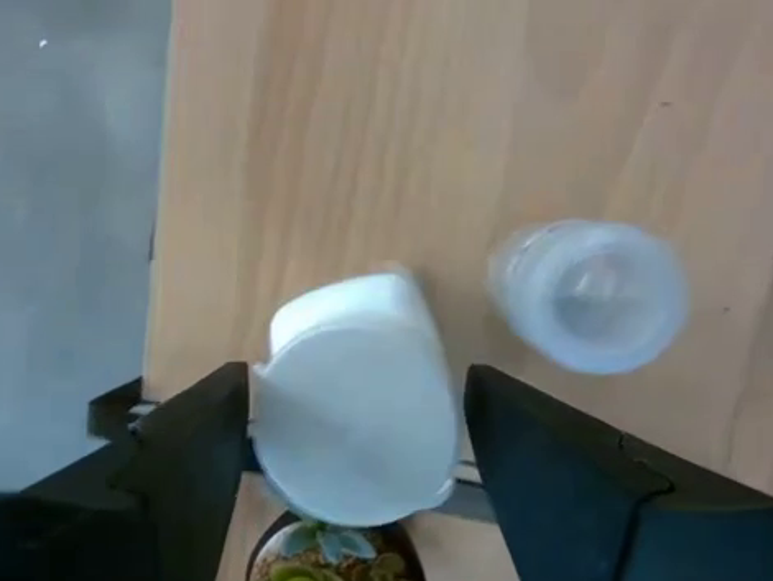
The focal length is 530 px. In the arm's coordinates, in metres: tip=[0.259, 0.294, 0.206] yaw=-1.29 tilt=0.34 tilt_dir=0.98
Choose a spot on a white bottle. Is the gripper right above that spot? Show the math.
White bottle: at (356, 415)
Spot straight below the gripper: (369, 391)
Error right in the image ≈ 0.000 m
Error up in the image ≈ 0.000 m
Image right, in the arm's axes = (cos(yaw), sin(yaw)) = (cos(-1.29), sin(-1.29)) = (0.277, -0.961)
Image up, in the arm's axes = (-sin(yaw), cos(yaw)) = (0.961, 0.277)
Move = error right · image right + error up · image up = 0.000 · (0.277, -0.961) + 0.000 · (0.961, 0.277) = (0.000, 0.000) m
Target = tip + move = (0.259, 0.294) + (0.000, 0.000) = (0.259, 0.294) m
Length of the move = √(0.000² + 0.000²) = 0.000 m
Lined up (within 0.02 m)? 0.000 < 0.02, so yes
